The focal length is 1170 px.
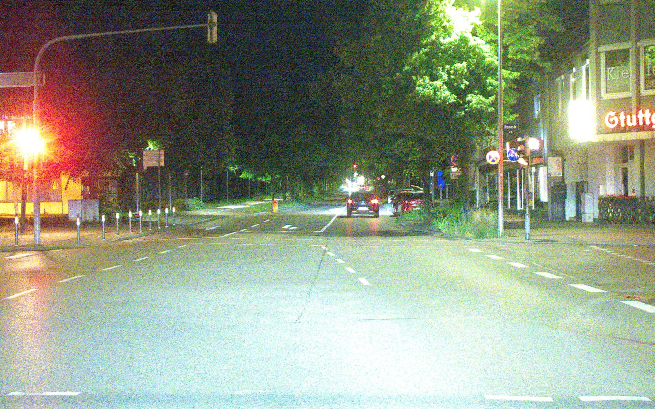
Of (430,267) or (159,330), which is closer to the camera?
(159,330)

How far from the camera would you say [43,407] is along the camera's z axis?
8.11m

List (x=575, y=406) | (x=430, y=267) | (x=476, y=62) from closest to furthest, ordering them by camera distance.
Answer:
(x=575, y=406) → (x=430, y=267) → (x=476, y=62)

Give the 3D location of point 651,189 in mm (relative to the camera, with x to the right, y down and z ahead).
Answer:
(11707, -377, 41944)

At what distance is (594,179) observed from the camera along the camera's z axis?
51.2m

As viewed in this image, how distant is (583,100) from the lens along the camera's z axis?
46.9 m

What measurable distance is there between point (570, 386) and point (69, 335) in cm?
537

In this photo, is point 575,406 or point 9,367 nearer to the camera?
point 575,406

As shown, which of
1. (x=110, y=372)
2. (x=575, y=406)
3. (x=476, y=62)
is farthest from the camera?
(x=476, y=62)

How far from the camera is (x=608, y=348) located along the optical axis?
1140 centimetres

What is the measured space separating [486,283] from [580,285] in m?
1.53

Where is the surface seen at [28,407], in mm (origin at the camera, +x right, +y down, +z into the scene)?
(-2047, 1418, 8052)

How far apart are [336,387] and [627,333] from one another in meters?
4.82

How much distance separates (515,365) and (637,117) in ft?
101

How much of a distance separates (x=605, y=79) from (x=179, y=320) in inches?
1173

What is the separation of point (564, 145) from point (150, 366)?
142 feet

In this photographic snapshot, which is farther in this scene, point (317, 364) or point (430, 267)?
point (430, 267)

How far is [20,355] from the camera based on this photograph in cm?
1068

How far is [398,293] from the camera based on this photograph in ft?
57.0

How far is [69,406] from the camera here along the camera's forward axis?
8132 millimetres

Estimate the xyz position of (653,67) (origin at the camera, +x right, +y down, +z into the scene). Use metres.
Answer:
(10.99, -4.44, 39.20)

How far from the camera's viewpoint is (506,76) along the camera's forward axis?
129 feet

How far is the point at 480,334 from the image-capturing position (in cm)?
1245
